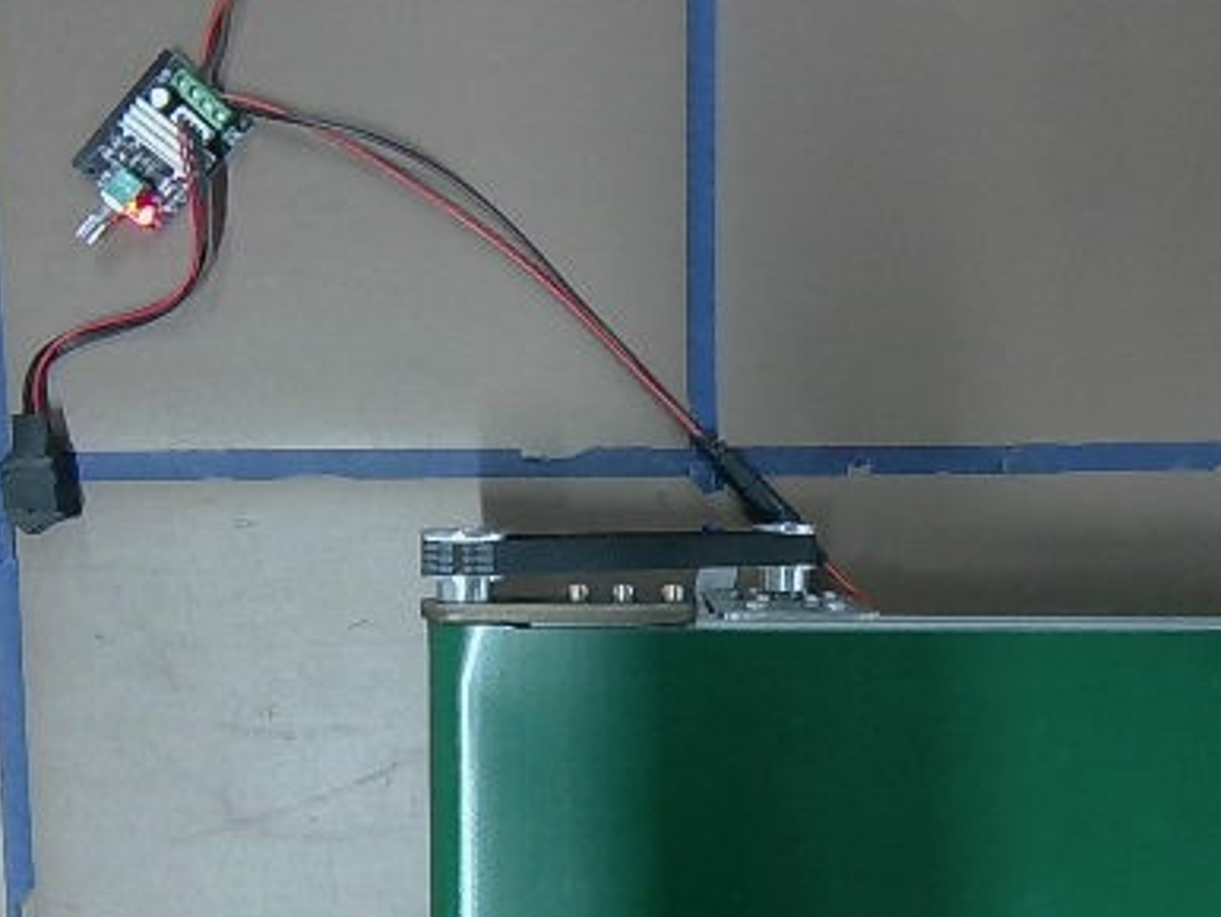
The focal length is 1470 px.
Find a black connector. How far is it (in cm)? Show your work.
Position in the image: (39, 472)
Edges: (28, 412), (47, 527)
Apparent span = sqrt((47 - 28)**2 + (527 - 412)**2) = 117 px
Physical span ~ 3.9 cm
Depth = focal length * physical span / apparent span = 1470 * 3.9 / 117 = 49.0 cm
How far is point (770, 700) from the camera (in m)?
0.434
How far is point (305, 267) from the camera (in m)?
0.488
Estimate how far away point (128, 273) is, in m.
0.487
